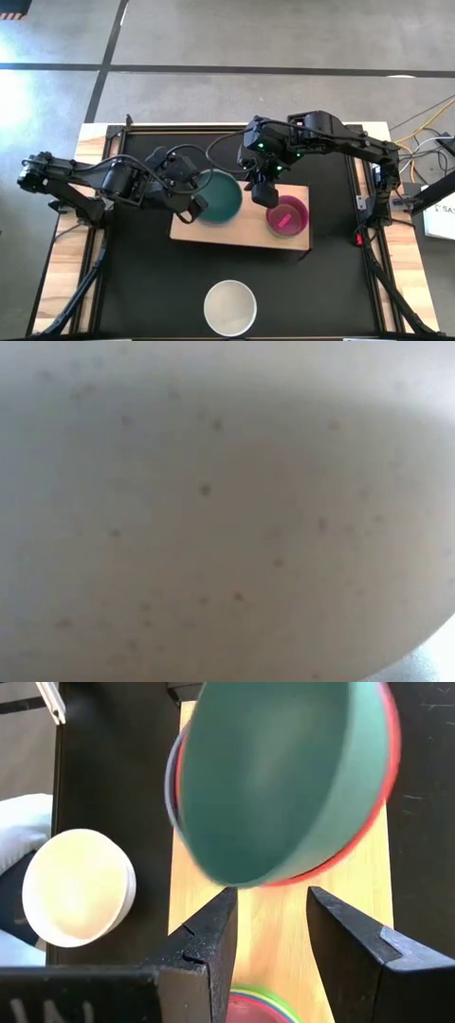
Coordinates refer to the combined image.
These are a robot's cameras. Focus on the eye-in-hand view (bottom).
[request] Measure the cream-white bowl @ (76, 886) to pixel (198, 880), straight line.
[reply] It comes to 0.261 meters.
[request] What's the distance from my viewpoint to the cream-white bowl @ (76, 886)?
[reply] Approximately 0.464 meters.
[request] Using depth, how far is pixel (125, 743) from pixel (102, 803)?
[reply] Looks like 0.105 meters.
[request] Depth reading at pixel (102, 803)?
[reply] Close to 0.504 meters.
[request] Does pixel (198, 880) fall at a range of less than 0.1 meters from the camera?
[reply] No.
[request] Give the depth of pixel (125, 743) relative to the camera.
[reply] I'd say 0.517 meters.
